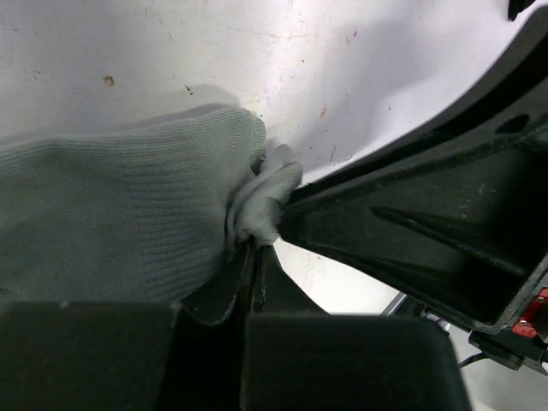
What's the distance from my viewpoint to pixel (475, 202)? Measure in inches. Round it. It's 4 inches away.
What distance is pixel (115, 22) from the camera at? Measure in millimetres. It's roughly 89 millimetres from the lens.
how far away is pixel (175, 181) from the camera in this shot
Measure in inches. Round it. Looks like 4 inches.
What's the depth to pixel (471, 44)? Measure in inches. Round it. Somewhere near 11 inches.
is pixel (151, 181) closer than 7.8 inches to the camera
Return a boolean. true
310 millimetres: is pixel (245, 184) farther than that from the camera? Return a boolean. false
